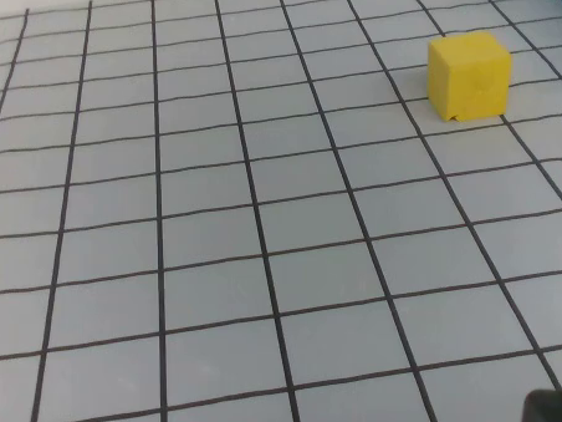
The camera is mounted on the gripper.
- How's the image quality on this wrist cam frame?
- It's a bit soft and hazy, but the scene is evenly lit and easy to make out.
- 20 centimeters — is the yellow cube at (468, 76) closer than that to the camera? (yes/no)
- No.
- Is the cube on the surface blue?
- No, it's yellow.
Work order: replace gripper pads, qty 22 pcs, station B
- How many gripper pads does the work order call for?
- The work order calls for 22 gripper pads.
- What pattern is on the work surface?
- Grid of dark lines
